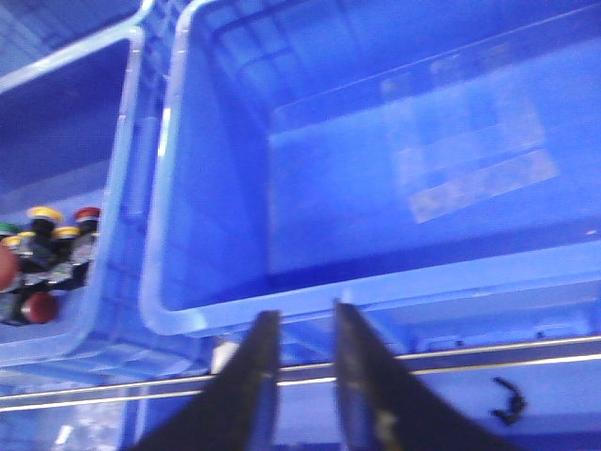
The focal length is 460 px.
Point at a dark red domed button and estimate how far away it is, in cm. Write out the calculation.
Position in the image: (40, 307)
Edge pixels: (29, 297), (51, 319)
Size in the image = sqrt((51 - 29)**2 + (319 - 297)**2) = 31 px
True size ~ 3.7 cm
Distance = focal length * true size / size in the image = 460 * 3.7 / 31 = 54.9 cm
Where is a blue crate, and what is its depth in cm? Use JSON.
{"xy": [391, 157], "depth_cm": 48.3}
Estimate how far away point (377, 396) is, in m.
0.081
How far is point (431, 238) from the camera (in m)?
0.432
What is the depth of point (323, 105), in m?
0.542
